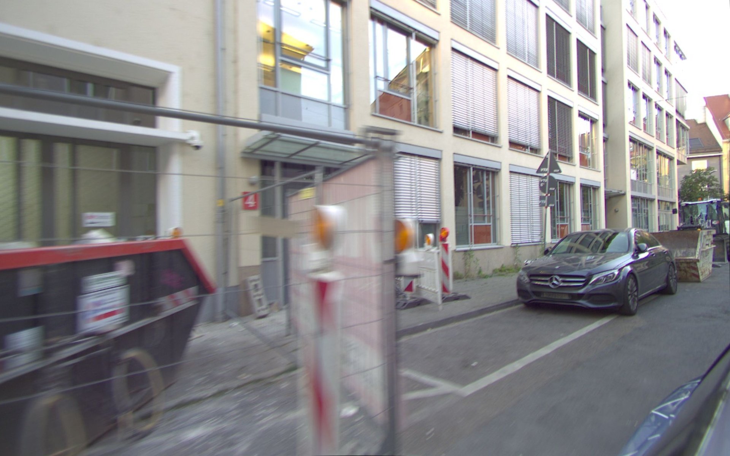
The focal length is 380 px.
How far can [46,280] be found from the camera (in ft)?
8.03

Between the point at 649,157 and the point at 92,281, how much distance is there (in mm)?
30496

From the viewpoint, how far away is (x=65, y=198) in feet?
18.0

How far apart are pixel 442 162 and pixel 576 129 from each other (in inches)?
378

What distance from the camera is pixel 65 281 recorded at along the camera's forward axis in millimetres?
2493

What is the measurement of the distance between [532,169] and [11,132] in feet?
45.6

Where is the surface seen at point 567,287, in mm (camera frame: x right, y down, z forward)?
(3391, 1008, 6174)

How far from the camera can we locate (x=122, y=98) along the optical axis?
1467 mm

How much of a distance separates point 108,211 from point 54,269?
391cm

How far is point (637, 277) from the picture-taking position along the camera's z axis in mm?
6118

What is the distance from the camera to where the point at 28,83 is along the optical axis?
1.30 metres

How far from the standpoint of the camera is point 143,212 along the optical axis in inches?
242

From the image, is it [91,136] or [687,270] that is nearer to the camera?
[91,136]

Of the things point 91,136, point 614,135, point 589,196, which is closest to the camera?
point 91,136

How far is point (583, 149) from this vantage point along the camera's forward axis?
17236mm

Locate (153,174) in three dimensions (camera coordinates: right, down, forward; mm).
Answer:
(-3367, -762, 6150)

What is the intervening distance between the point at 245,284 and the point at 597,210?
18276 mm

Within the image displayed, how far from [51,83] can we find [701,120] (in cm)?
7251

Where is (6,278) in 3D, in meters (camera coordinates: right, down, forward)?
(-2.07, 0.31, 2.21)

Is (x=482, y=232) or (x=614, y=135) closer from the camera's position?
(x=482, y=232)

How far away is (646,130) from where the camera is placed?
23.4m

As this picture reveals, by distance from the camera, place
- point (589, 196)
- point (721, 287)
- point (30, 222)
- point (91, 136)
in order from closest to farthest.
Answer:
1. point (30, 222)
2. point (91, 136)
3. point (721, 287)
4. point (589, 196)

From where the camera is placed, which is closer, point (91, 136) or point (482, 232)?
point (91, 136)
